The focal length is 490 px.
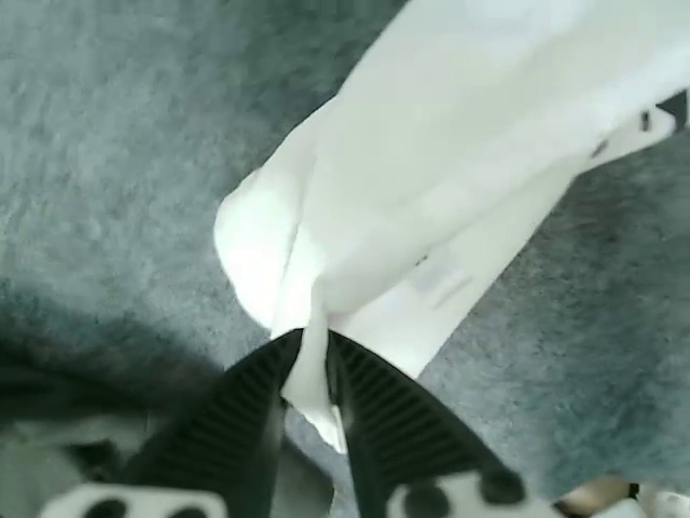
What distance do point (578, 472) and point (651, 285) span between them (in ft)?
0.297

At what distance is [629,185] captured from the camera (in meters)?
0.183

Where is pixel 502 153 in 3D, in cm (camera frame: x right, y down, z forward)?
(5.0, -3.3, 15.3)

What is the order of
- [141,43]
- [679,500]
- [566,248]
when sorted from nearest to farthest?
1. [141,43]
2. [566,248]
3. [679,500]

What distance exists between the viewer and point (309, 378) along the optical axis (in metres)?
0.121

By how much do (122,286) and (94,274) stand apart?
1.2 centimetres

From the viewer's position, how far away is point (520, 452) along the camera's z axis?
221 mm

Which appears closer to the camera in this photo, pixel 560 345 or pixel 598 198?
pixel 598 198

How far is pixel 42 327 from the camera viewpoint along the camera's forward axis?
0.694 feet

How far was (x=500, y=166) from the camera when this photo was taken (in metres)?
0.153

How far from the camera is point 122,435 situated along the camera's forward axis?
0.183 m

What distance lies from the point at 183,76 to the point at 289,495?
186mm

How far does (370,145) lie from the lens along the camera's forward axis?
0.155 metres

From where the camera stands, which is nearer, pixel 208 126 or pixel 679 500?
pixel 208 126

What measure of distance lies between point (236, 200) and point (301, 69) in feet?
0.173

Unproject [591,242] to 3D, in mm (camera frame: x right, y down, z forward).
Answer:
(97, -7, 191)

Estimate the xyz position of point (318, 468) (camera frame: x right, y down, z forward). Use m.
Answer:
(-0.012, 0.100, 0.233)

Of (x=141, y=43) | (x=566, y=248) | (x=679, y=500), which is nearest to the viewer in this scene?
(x=141, y=43)

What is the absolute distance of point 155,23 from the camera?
6.66 inches

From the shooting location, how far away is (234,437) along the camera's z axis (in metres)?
0.091

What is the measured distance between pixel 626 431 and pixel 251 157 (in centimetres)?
19.7

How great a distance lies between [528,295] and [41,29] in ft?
0.682

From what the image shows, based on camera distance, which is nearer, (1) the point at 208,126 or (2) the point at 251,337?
(1) the point at 208,126
